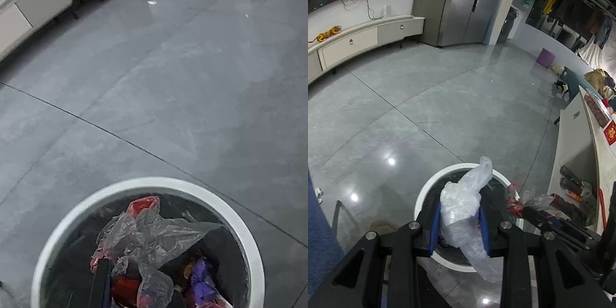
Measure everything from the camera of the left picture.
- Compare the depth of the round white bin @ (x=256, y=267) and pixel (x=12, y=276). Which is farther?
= pixel (x=12, y=276)
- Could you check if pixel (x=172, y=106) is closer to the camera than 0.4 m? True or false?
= false
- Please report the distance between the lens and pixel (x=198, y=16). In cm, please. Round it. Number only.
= 108
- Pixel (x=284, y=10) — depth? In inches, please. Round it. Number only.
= 38
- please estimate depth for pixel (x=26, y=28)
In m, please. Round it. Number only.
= 1.34
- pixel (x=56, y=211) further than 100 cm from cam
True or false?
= false
